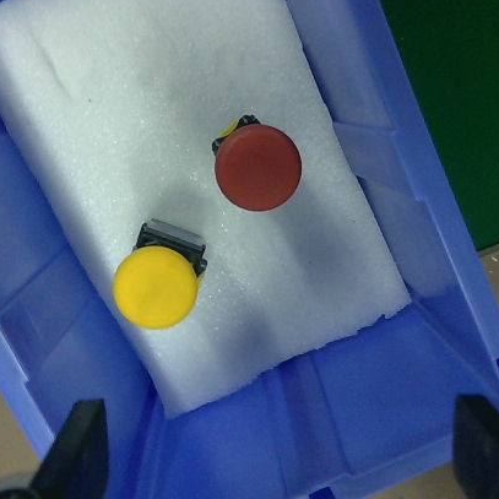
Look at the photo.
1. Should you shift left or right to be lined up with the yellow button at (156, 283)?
left
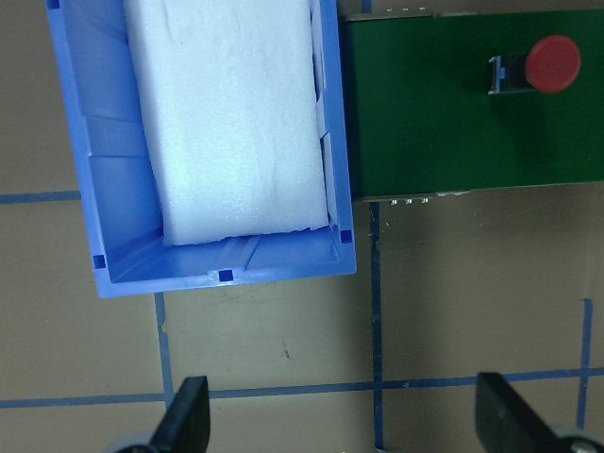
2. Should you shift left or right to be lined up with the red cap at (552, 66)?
right
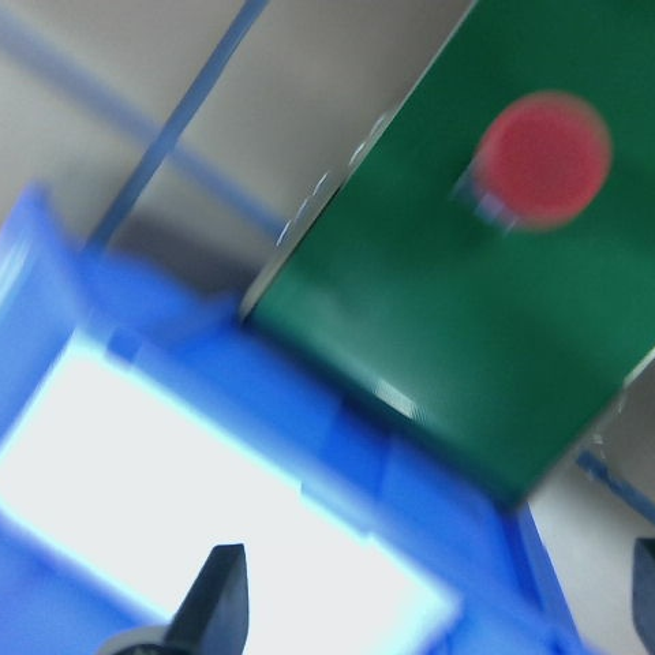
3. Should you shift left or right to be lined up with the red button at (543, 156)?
right
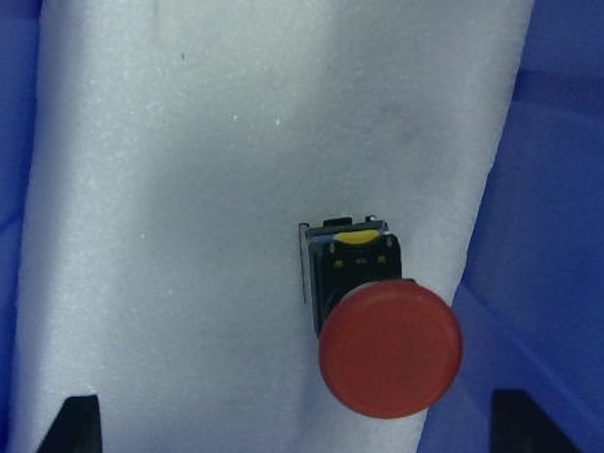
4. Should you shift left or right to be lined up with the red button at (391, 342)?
right
